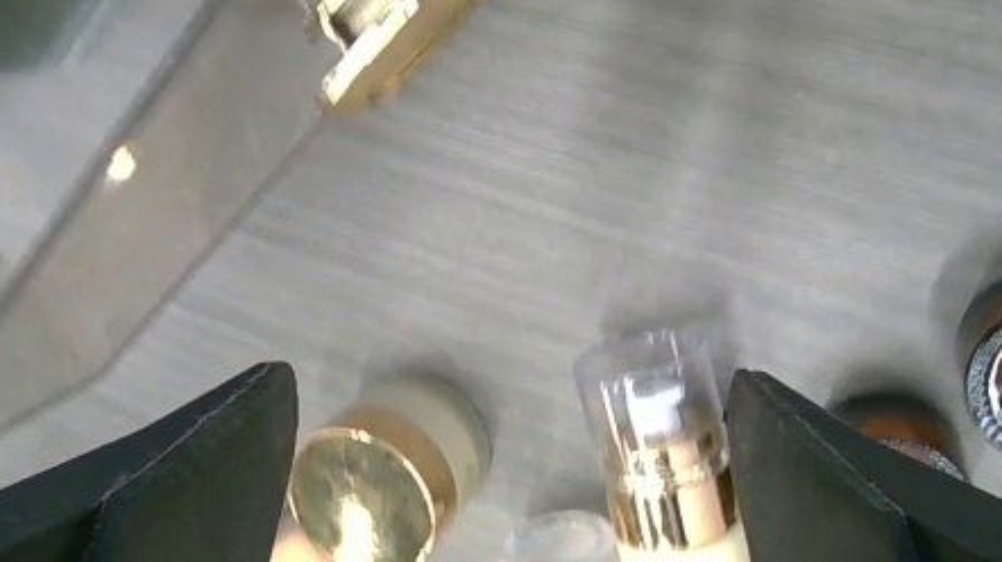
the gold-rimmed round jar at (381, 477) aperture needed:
2.7 inches
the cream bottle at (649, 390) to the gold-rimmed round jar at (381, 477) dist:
3.5 inches
